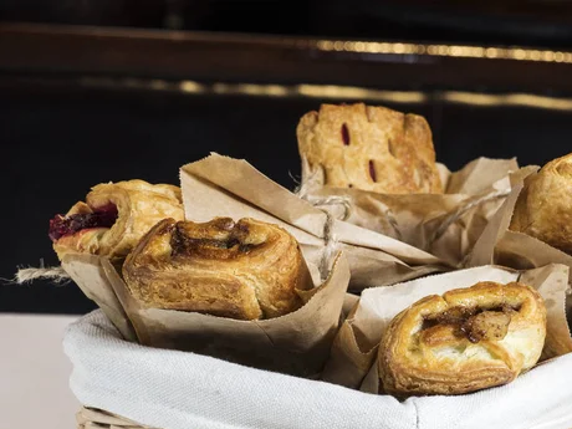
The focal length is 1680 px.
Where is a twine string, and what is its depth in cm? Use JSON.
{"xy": [461, 212], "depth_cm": 82.5}
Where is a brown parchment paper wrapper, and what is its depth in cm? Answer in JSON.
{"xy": [300, 220], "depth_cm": 77.7}
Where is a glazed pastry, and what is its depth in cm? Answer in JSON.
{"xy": [216, 267], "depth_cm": 68.2}
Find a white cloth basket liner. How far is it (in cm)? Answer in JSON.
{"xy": [373, 417], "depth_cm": 64.9}
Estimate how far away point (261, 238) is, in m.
0.70
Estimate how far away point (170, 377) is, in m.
0.68
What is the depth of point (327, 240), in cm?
77.7
